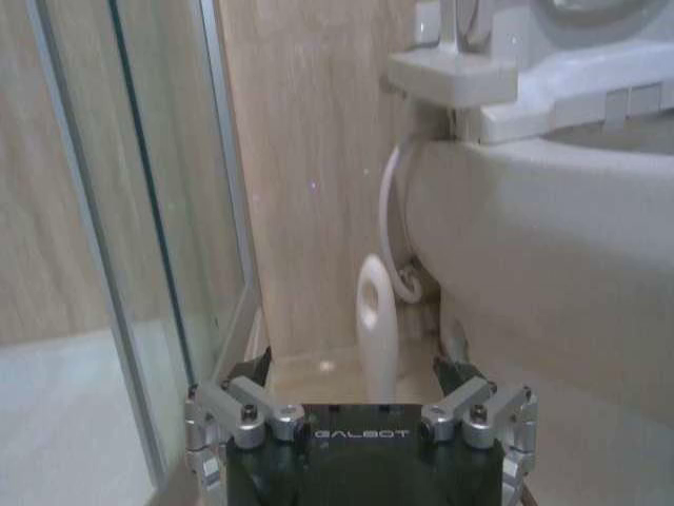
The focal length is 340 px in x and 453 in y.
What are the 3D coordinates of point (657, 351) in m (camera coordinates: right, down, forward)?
(0.285, 0.062, 0.295)

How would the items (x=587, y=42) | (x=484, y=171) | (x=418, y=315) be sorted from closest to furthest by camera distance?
(x=484, y=171)
(x=587, y=42)
(x=418, y=315)

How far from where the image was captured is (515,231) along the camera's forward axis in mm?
386

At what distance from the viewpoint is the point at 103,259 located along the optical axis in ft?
1.08

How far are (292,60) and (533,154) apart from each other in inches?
19.86

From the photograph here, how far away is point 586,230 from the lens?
0.32m

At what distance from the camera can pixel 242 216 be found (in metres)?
0.72

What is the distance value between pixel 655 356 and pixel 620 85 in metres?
0.31

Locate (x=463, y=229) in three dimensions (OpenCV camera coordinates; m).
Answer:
(0.178, -0.030, 0.473)

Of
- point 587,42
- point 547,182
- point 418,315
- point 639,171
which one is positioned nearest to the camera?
point 639,171

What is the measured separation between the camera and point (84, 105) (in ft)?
1.03

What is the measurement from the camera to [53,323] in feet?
2.67

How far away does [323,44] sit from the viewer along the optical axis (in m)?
0.69

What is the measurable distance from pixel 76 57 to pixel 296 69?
1.468 feet

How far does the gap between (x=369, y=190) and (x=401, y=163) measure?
0.15m

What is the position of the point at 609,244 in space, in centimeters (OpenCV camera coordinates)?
(24.6, -0.9, 30.1)

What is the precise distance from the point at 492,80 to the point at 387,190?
32.7 cm

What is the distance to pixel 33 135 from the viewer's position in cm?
73.8

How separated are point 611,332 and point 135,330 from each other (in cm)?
48.4

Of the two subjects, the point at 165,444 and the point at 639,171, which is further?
the point at 165,444

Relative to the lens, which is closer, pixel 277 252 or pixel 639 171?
pixel 639 171

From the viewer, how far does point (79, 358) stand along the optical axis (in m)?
0.75

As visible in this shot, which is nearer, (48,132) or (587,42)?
(587,42)
